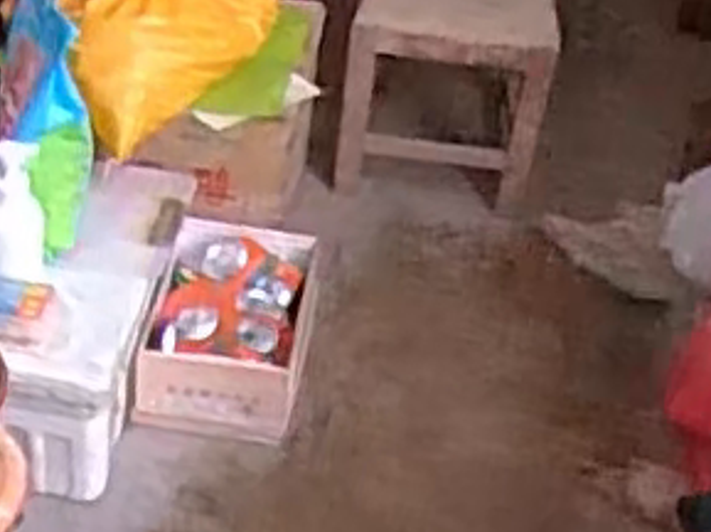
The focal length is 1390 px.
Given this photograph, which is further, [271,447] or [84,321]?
[271,447]

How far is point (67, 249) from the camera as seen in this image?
1.53 m

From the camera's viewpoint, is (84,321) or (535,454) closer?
(84,321)

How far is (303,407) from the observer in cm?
170.9

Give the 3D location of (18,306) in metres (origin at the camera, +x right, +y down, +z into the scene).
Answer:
(-0.355, 0.042, 1.444)

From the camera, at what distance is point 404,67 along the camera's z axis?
218.4 centimetres

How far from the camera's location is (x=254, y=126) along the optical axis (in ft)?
5.70

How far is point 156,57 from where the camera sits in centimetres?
165.4

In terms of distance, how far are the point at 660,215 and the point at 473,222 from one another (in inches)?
9.62

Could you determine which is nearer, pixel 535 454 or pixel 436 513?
pixel 436 513

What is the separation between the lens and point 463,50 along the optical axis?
189.9 centimetres

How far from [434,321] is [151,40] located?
513 millimetres

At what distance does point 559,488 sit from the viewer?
161.2cm

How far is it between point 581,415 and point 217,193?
55.9 centimetres

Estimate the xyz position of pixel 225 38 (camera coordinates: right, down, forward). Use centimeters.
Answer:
(-15.9, -27.4, 170.6)

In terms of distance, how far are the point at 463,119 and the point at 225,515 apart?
880 millimetres

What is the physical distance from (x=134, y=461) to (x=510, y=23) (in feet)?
2.58

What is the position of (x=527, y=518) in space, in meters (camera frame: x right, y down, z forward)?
(0.193, 0.284, 1.574)

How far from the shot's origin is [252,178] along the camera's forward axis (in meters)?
1.75

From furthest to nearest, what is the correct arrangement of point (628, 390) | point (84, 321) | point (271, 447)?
point (628, 390), point (271, 447), point (84, 321)

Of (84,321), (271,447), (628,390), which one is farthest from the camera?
(628,390)

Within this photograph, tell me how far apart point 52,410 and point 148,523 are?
0.18 meters

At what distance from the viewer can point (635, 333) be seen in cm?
197.6
